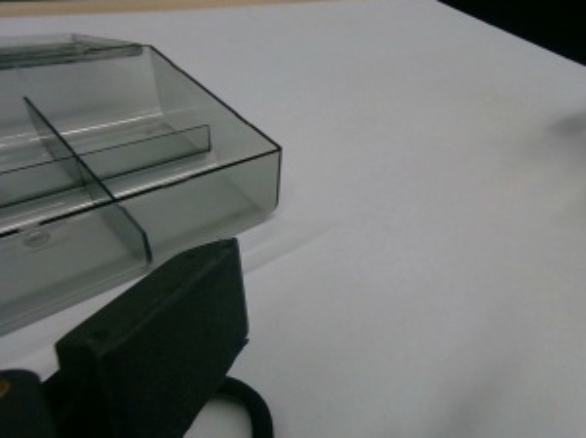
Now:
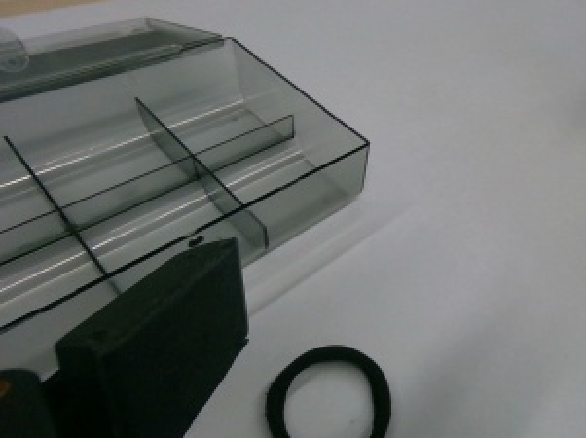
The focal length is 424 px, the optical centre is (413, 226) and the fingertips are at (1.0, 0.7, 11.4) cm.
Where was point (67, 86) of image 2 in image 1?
out of view
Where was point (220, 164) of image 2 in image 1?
[114, 172]
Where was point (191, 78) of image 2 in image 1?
[103, 90]
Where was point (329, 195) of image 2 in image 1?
[242, 211]
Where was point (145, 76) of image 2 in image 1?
[42, 79]
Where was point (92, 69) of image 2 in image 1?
out of view
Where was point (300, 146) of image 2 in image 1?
[215, 160]
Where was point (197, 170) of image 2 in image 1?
[82, 175]
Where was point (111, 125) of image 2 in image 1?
out of view
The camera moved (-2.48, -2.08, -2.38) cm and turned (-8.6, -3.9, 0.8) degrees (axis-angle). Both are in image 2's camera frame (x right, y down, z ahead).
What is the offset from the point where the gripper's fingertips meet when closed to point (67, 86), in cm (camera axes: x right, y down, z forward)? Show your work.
Match in image 1: out of view, so can't triangulate
Depth ~ 20.4 cm
Right of the camera ~ -16.8 cm
Down from the camera ~ -6.8 cm
From the fingertips = (right, down, depth) - fingertips = (-16.8, -6.8, 20.4) - (1.0, 0.7, 11.4) = (-17.8, -7.5, 9.0) cm
Would the fingertips close on that exact spot? no
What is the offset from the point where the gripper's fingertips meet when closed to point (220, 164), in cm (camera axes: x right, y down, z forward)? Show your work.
Match in image 1: (114, 172)
Lens distortion: small
Corrected for the turn = (114, 172) rotated by (8.6, 3.9, -0.8) degrees = (146, 113)
Shift in x = 146 - 220 = -74 px
Pixels from centre = 146 - 413 = -267 px
Depth = (focal length * move right - pixels from centre * move ahead) / shift = (424 * (-2.48) - (-267) * (-2.38)) / (-74) = (-1051.52 - 635.46) / (-74) = -1686.98 / (-74) = 22.8 cm
Right of the camera = (x - centre x) * depth / focal length = (220 - 413) * 22.8 / 424 = -10.4 cm
Down from the camera = (y - centre y) * depth / focal length = (164 - 226) * 22.8 / 424 = -3.3 cm
From the fingertips = (right, down, depth) - fingertips = (-10.4, -3.3, 22.8) - (1.0, 0.7, 11.4) = (-11.4, -4.0, 11.4) cm
Would the fingertips close on that exact spot? no
